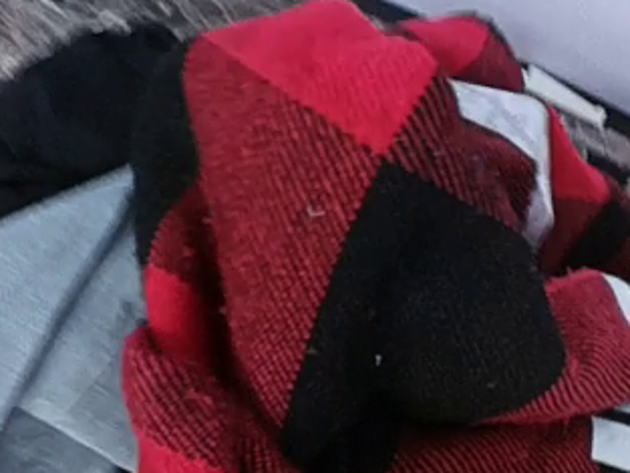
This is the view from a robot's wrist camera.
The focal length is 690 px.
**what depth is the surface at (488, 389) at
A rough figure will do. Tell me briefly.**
Around 9 cm.

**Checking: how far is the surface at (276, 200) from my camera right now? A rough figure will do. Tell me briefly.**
It's roughly 8 cm from the lens.

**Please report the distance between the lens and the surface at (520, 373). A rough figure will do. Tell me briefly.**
That's 9 cm.

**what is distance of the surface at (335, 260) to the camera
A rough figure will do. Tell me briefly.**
The surface at (335, 260) sits about 8 cm away.

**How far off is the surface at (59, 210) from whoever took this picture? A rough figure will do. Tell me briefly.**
It's 17 cm away.

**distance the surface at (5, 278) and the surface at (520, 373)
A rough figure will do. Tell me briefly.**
roughly 13 cm

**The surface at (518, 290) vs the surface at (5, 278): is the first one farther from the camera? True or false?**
False

